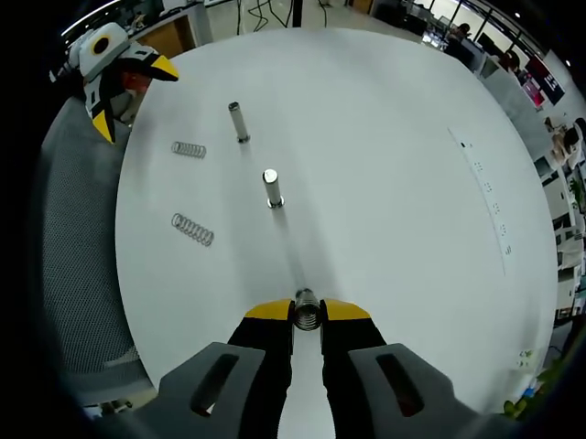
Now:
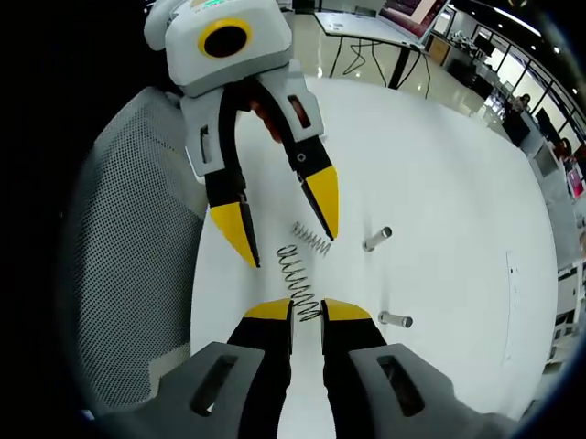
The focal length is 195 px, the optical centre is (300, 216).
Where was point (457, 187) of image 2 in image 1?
[354, 76]
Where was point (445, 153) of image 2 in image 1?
[338, 56]
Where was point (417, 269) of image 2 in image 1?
[308, 145]
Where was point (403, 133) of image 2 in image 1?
[286, 54]
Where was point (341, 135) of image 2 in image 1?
[221, 74]
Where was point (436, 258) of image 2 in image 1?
[334, 132]
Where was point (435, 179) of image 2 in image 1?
[323, 75]
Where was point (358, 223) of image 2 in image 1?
[233, 126]
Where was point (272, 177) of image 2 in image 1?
[163, 124]
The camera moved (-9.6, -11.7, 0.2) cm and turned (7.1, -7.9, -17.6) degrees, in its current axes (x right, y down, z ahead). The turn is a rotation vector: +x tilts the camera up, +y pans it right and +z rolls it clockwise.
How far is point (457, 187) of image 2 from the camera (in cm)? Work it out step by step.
In image 1: (354, 76)
Lens distortion: too large to triangulate
Estimated depth ≈ 28.2 cm
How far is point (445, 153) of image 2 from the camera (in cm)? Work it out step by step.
In image 1: (338, 56)
Lens distortion: too large to triangulate
Estimated depth ≈ 31.5 cm
